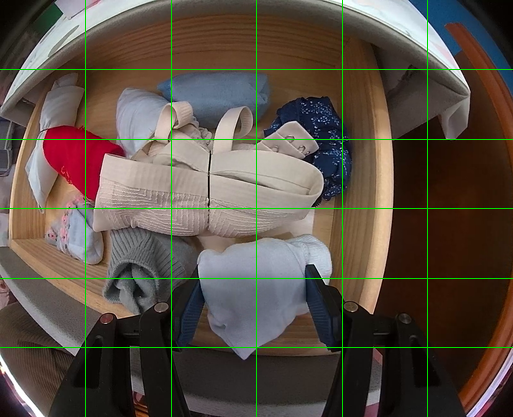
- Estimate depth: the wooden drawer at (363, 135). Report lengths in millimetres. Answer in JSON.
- {"value_mm": 212}
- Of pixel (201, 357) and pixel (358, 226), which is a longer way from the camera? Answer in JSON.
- {"value": "pixel (358, 226)"}
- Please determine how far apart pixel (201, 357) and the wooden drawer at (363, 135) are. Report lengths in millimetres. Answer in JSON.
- {"value_mm": 332}
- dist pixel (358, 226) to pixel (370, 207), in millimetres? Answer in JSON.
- {"value_mm": 34}
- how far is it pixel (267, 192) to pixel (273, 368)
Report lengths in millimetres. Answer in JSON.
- {"value_mm": 191}
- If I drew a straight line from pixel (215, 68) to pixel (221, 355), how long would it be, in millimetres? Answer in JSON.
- {"value_mm": 445}
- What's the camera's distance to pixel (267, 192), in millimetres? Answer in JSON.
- {"value_mm": 187}
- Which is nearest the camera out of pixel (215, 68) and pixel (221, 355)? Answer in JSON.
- {"value": "pixel (221, 355)"}
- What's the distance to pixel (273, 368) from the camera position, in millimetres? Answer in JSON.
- {"value_mm": 168}
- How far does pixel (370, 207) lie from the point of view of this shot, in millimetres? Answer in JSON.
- {"value_mm": 189}
